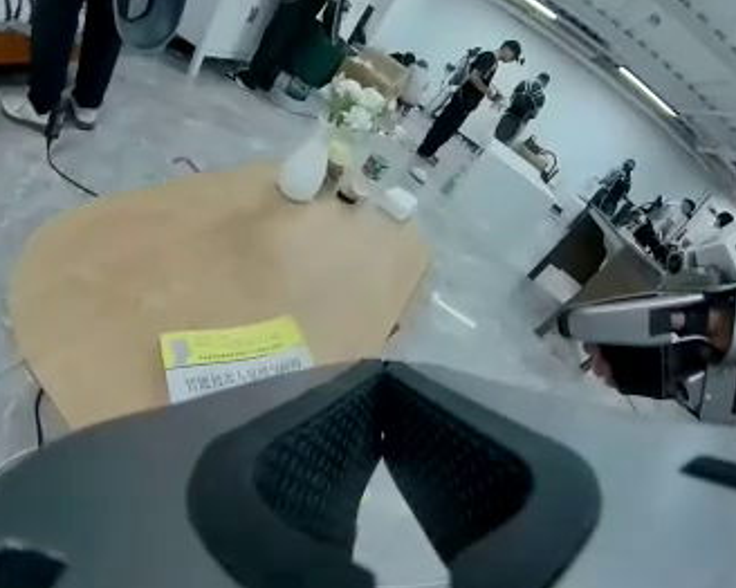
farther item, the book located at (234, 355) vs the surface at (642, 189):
surface at (642, 189)
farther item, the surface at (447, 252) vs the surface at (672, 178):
surface at (672, 178)
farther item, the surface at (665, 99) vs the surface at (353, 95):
surface at (665, 99)
